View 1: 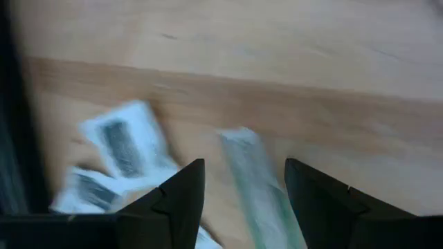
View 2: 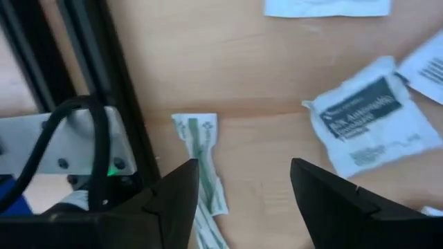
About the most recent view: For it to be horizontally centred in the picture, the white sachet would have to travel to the left.
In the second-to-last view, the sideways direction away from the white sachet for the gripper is right.
